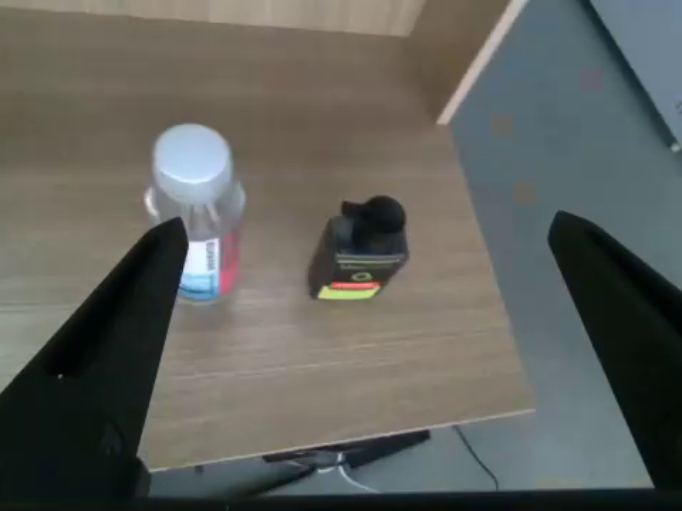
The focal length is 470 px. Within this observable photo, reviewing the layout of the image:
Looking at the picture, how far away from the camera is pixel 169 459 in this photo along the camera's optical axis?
0.35 meters

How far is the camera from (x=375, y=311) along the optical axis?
1.478 ft

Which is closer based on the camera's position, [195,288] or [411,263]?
[195,288]

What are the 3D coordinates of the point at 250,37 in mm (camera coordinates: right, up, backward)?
(-106, 256, -540)

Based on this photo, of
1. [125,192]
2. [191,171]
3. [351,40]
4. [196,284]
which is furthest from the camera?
[351,40]

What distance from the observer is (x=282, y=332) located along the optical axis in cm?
41.8

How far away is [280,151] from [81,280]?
233mm

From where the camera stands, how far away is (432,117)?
58.0 cm

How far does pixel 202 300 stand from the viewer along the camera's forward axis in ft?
1.32

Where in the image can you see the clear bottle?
(202, 213)

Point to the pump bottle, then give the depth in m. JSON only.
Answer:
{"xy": [361, 256], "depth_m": 0.367}

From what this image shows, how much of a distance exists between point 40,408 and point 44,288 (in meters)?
0.37

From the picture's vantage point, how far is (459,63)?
54.9 centimetres

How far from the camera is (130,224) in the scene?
420mm

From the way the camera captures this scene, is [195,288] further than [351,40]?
No

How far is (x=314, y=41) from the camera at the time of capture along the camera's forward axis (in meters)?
0.57

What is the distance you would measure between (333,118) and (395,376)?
11.70 inches

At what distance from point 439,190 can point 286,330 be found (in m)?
0.24

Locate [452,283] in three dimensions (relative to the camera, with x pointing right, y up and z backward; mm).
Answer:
(116, -29, -486)
